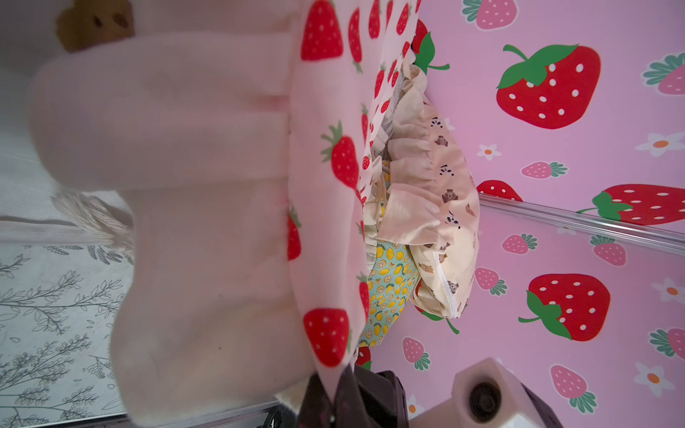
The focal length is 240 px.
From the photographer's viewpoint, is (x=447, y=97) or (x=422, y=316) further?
(x=422, y=316)

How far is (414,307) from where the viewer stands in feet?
2.565

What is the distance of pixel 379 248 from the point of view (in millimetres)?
466

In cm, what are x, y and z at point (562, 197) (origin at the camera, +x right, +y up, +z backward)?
(64.1, 6.1, -67.5)

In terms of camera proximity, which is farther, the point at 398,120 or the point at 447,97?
the point at 447,97

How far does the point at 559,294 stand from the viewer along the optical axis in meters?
0.656

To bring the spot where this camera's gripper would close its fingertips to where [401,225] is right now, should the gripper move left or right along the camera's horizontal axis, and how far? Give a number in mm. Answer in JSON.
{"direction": "right", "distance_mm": 104}

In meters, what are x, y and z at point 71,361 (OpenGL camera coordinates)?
(-0.211, -0.105, -0.190)

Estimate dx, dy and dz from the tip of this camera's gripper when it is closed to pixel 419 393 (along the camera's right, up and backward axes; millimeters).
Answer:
(238, -412, -583)

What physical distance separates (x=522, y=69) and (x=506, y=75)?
2.9cm

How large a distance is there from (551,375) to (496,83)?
674 millimetres

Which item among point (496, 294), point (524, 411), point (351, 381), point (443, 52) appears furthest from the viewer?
point (496, 294)

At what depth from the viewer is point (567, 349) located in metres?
0.604

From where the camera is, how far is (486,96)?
1.849 feet

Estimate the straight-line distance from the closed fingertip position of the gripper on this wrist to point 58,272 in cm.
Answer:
21.3

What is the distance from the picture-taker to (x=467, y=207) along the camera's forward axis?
1.446 ft

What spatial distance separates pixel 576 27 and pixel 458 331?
26.98 inches

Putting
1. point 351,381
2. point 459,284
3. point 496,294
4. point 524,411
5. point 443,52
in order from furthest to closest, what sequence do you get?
point 496,294 → point 443,52 → point 459,284 → point 524,411 → point 351,381

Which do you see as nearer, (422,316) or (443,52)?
(443,52)

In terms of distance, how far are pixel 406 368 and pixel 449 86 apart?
0.742 meters

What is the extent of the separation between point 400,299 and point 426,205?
281 millimetres

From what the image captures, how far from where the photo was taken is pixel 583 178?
60.1 cm

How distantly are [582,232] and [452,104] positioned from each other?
527mm

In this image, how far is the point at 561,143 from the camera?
56.0 cm

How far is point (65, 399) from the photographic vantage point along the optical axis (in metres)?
0.194

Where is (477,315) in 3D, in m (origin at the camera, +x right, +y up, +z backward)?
(0.418, -0.264, -0.708)

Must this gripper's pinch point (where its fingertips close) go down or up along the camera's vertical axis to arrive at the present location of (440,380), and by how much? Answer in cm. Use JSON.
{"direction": "down", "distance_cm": 37.2}
